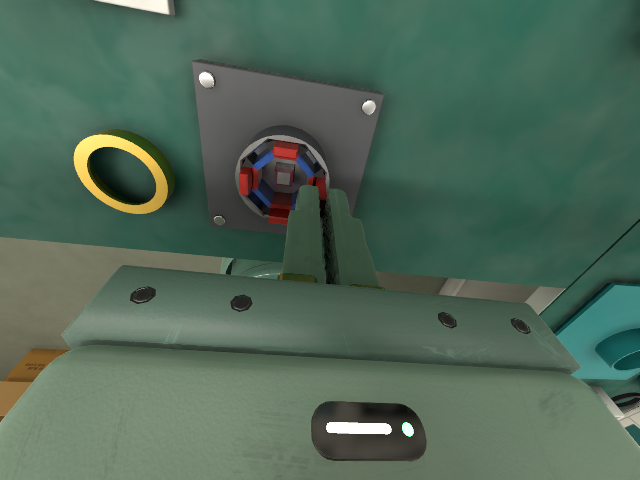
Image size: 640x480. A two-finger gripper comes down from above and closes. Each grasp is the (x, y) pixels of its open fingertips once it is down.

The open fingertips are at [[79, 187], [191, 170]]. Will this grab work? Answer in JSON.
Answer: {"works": true}

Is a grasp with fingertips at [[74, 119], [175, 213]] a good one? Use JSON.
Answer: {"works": true}

